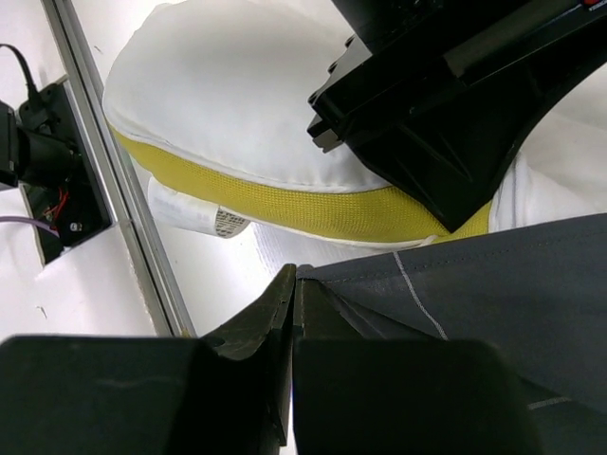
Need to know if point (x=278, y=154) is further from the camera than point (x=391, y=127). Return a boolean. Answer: True
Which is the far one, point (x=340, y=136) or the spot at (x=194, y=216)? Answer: The spot at (x=194, y=216).
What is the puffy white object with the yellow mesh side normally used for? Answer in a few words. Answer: Resting your head on
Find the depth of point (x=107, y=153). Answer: Around 445 millimetres.
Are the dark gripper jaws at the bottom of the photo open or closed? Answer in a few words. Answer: Closed or nearly closed
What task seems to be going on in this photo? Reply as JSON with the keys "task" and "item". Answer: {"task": "handling fabric", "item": "dark grey cloth with light stitching"}
